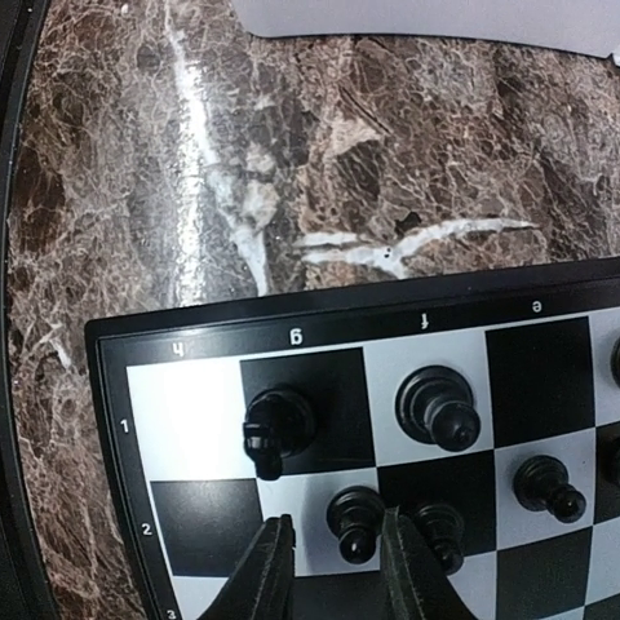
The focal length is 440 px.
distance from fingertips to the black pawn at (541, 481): 5.4cm
